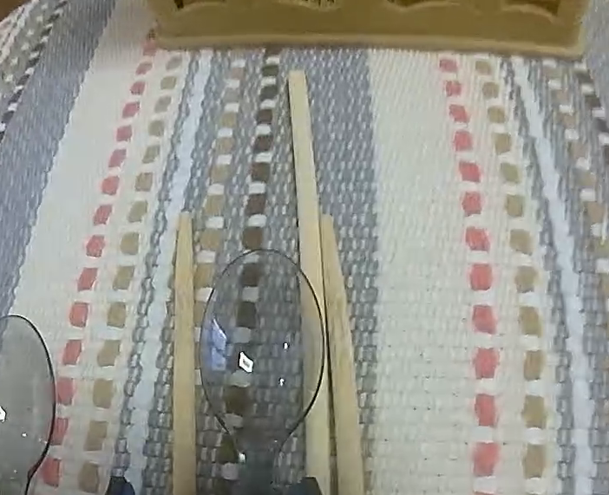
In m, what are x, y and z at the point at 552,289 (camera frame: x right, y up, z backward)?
(0.073, -0.009, -0.146)

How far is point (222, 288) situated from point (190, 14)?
122mm

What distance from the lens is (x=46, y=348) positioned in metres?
0.158

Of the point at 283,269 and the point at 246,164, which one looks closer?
the point at 283,269

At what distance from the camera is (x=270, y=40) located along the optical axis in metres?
0.209

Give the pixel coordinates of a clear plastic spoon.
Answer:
(262,341)

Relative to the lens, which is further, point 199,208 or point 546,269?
point 199,208

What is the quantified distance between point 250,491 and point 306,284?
60 mm

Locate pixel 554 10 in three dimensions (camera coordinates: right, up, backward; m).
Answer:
(0.098, 0.096, -0.176)

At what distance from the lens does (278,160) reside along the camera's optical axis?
0.594ft

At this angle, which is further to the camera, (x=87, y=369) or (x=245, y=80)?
(x=245, y=80)

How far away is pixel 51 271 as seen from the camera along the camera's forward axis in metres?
0.173

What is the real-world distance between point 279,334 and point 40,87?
0.581 ft

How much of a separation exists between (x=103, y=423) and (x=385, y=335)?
0.086 metres

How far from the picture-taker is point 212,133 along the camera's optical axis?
192 millimetres

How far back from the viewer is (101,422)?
14.3 centimetres

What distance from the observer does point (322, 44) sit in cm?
20.6

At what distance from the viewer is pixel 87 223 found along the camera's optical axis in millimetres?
180
